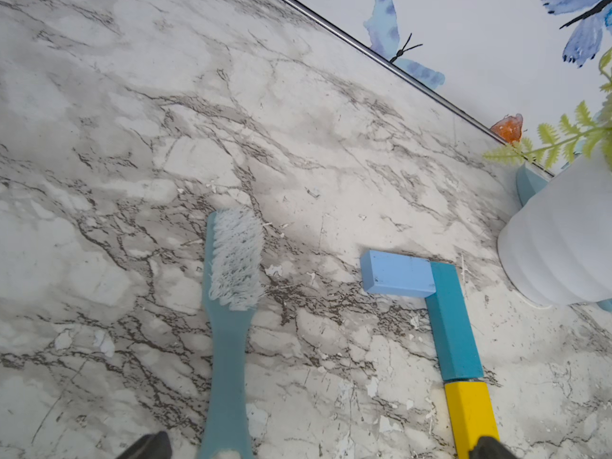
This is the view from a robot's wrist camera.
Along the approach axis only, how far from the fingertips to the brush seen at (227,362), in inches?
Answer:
3.2 in
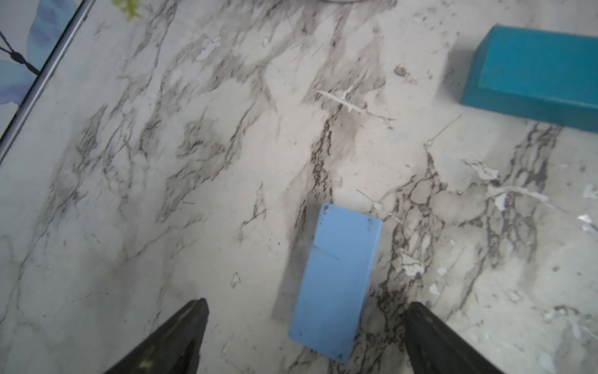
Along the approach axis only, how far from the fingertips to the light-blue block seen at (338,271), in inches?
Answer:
0.3 in
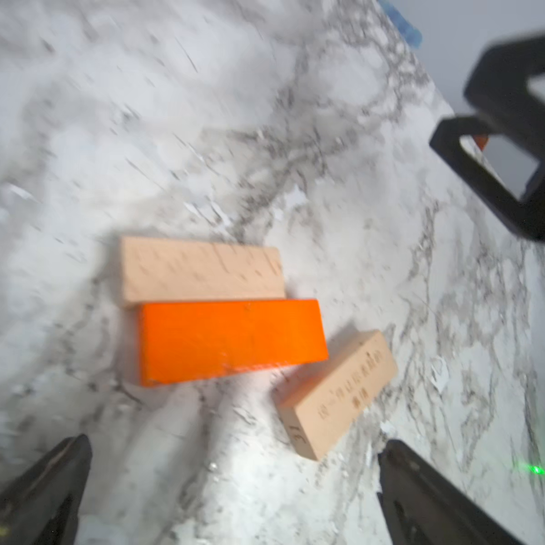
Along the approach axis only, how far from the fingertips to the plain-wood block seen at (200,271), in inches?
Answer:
2.3 in
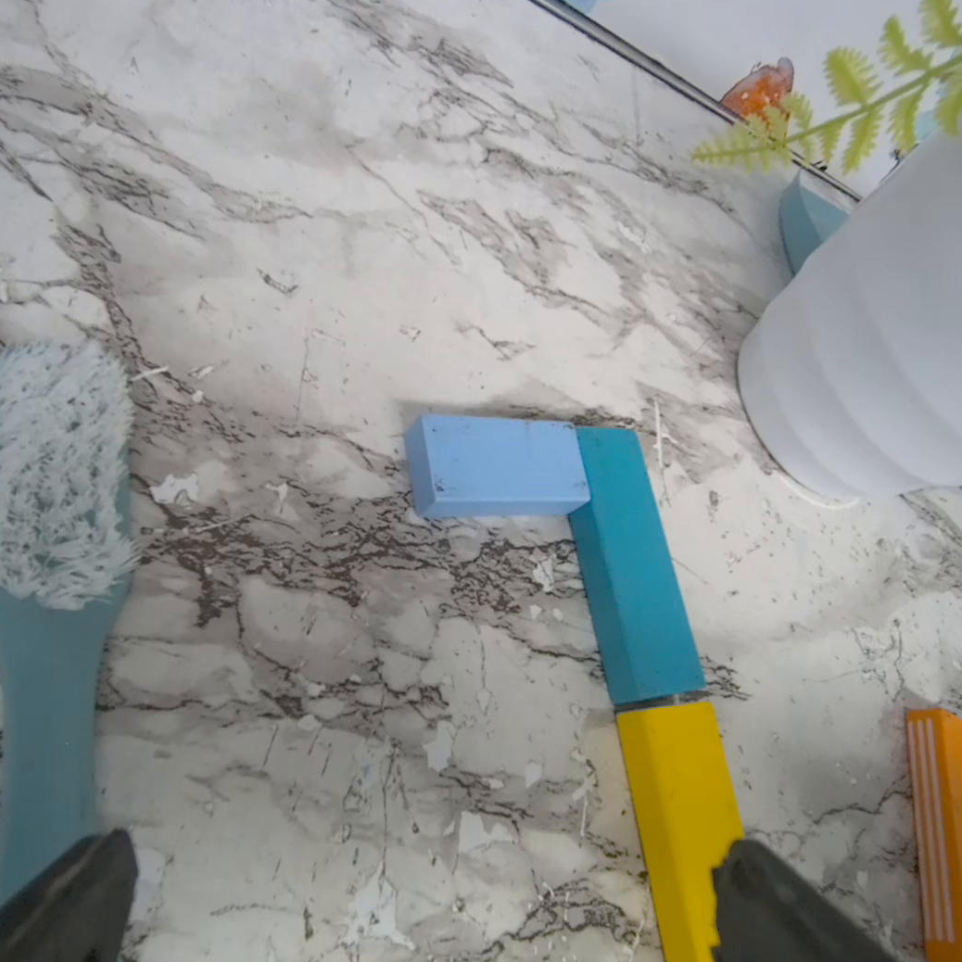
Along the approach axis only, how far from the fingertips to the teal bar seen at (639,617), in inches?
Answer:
4.2 in
